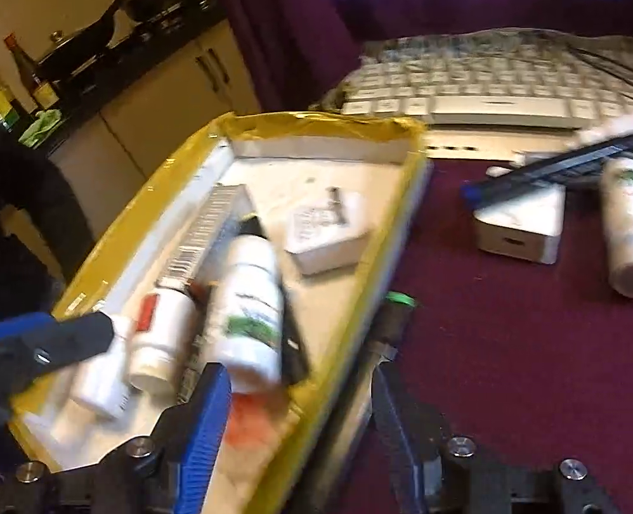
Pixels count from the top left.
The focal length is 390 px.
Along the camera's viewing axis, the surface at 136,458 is 6.8 cm out.
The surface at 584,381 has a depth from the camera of 14.2 cm.
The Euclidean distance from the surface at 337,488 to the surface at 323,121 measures 24.1 cm.
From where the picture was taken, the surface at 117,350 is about 20.6 cm away.
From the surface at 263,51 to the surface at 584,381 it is 34.6 cm.
